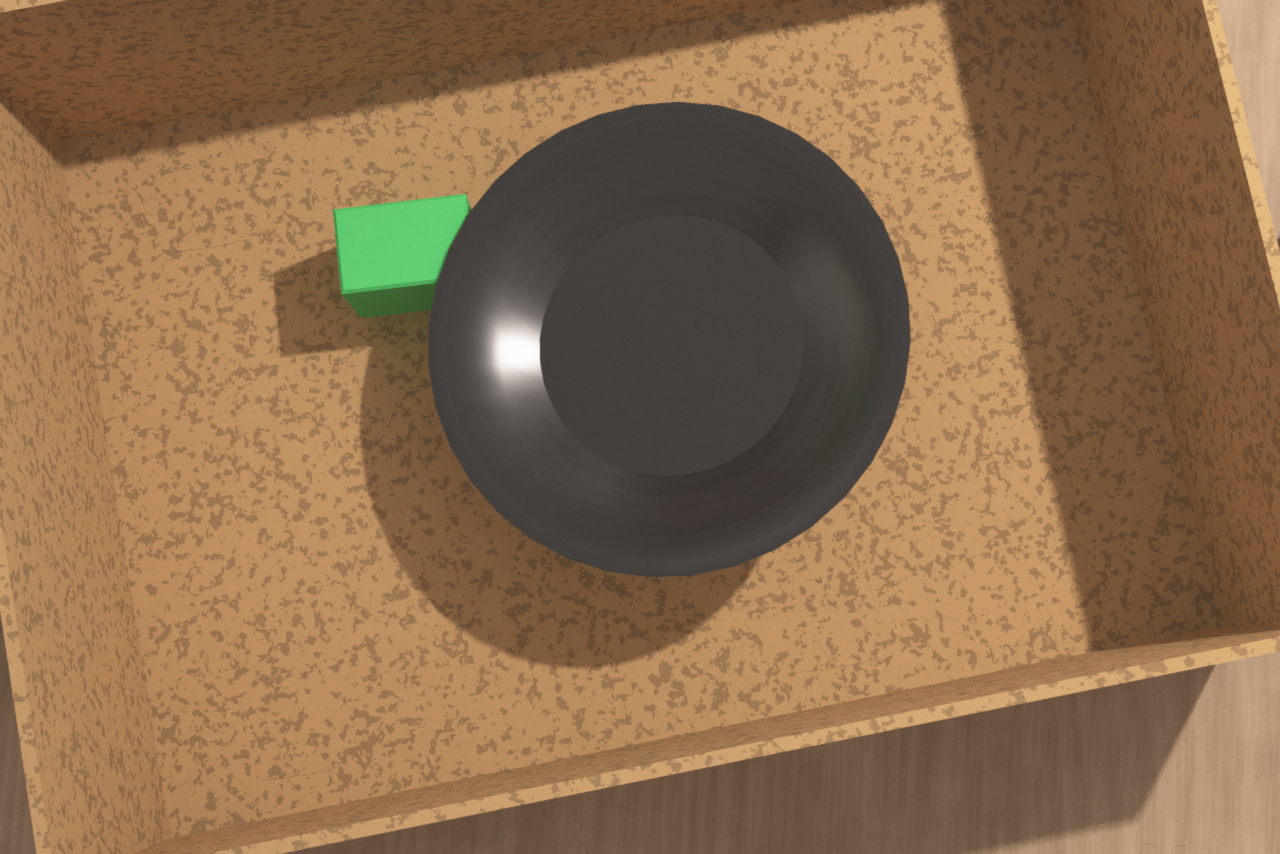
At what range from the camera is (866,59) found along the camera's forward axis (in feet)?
2.052

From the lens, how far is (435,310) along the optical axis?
1.857ft

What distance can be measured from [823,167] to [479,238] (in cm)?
11.6

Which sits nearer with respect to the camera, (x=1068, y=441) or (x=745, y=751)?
(x=745, y=751)

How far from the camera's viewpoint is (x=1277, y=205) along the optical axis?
2.039ft

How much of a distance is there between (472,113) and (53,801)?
0.921ft

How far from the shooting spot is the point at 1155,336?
60.6 cm

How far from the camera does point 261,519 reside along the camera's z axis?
0.604 m

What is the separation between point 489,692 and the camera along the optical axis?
1.955 ft

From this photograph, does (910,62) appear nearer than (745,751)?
No

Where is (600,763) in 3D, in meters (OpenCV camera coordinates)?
(-0.012, 0.103, 0.525)

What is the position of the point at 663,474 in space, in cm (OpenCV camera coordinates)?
(0.8, 1.6, 56.0)

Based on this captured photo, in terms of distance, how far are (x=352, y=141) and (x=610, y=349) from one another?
133mm

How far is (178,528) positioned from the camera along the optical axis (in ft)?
1.979

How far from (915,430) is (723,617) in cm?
9.5

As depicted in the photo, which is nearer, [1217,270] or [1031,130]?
[1217,270]

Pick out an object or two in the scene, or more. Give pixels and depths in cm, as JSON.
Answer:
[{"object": "block", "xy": [395, 252], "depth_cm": 57.1}]

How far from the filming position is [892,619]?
23.59 inches
